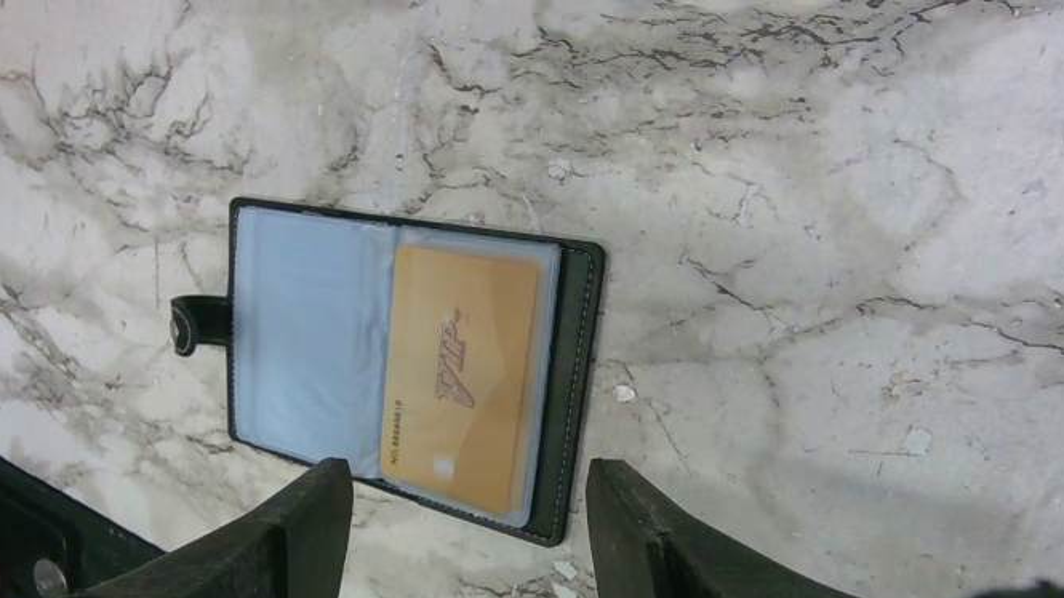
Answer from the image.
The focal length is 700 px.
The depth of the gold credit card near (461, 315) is 23.2 centimeters.
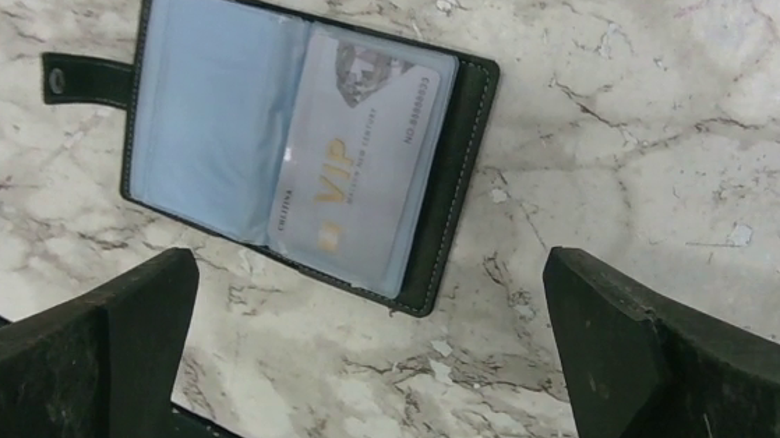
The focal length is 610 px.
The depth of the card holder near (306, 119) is 23.7 centimeters.
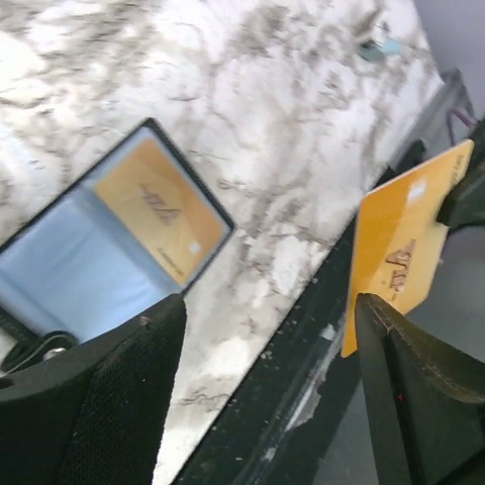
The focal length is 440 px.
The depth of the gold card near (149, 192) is 28.5 centimeters.
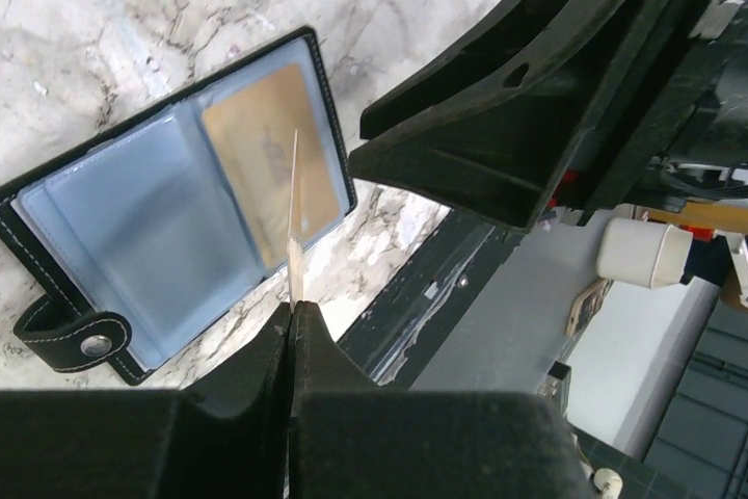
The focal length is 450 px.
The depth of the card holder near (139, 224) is 17.6 centimeters.
